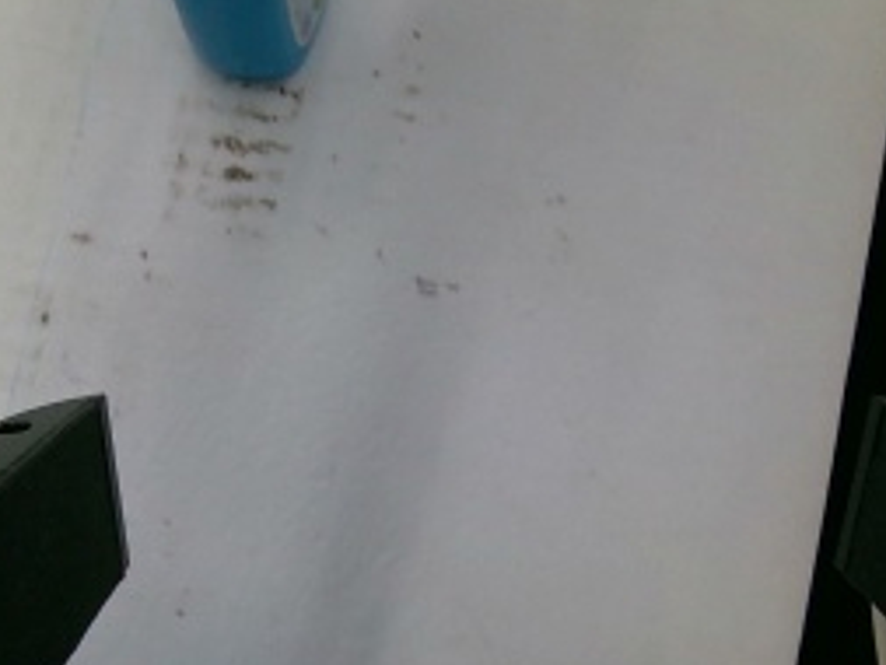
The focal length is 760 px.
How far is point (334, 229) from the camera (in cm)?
28.0
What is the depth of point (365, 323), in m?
0.28
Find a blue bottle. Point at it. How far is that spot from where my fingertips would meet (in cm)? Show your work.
Where the fingertips would meet: pixel (478, 456), depth ≈ 11.4 cm
Blue bottle: pixel (250, 22), depth ≈ 24.4 cm
Ahead = object depth - fingertip depth = 24.4 - 11.4 = 13.0 cm
Right of the fingertips ≈ -6.2 cm
Down from the fingertips ≈ -13.1 cm
Total distance = sqrt(ahead^2 + right^2 + down^2) = sqrt(13.0^2 + (-6.2)^2 + (-13.1)^2) = 19.5 cm
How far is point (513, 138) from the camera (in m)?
0.29
